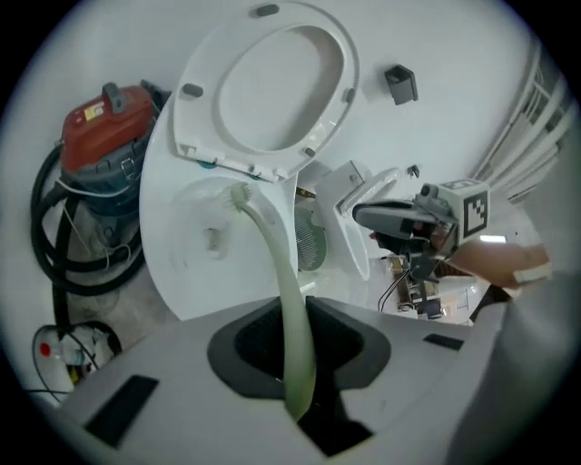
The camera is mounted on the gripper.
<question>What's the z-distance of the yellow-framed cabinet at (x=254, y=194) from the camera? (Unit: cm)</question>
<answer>not in frame</answer>
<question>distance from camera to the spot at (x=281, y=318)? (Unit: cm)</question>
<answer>8.7</answer>
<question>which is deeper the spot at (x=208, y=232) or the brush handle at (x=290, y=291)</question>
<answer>spot at (x=208, y=232)</answer>
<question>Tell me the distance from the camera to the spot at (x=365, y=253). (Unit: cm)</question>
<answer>92.6</answer>
